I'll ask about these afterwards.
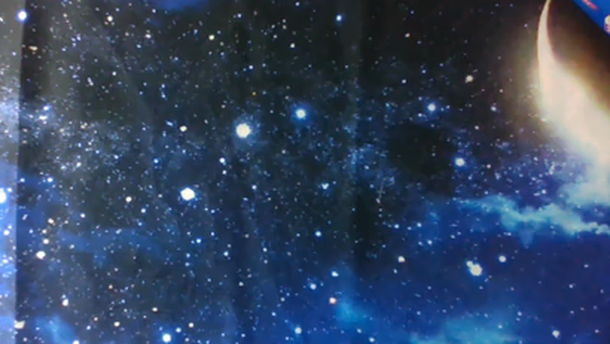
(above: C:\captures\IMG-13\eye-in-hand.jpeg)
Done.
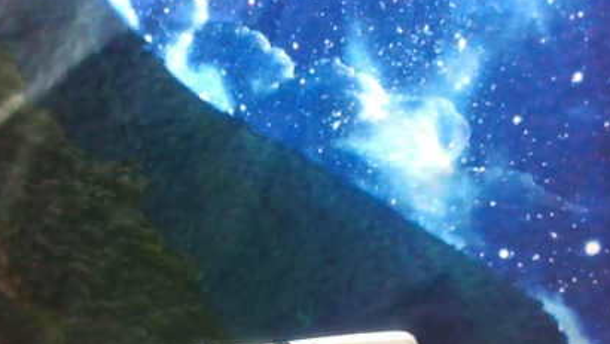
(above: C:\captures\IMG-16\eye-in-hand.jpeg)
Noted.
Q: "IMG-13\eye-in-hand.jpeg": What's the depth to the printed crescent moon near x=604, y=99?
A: Roughly 45.3 centimetres from the viewpoint.
